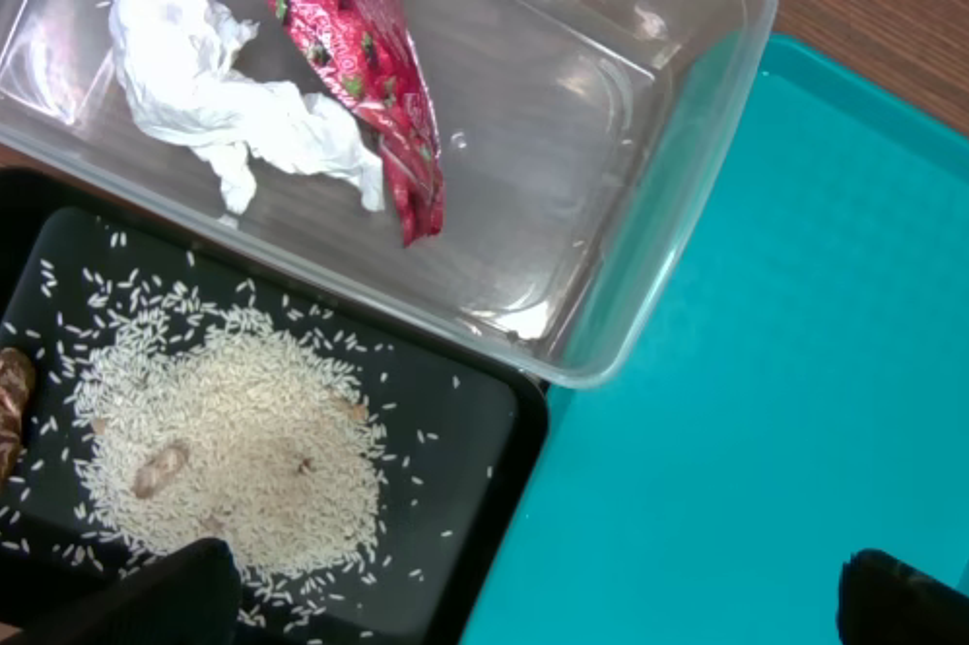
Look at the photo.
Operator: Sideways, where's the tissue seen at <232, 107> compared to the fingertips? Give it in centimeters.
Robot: left 13.5 cm
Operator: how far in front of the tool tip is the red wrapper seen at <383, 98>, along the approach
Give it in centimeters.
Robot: 23.4 cm
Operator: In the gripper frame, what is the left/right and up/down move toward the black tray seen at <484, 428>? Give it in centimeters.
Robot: left 3.1 cm; down 11.3 cm
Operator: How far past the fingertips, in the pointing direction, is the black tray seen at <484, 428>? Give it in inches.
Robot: 8.4 in
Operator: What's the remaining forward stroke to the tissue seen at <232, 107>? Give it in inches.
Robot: 8.7 in
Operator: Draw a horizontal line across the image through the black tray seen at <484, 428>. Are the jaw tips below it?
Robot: yes
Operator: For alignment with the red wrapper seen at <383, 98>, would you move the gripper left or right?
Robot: left
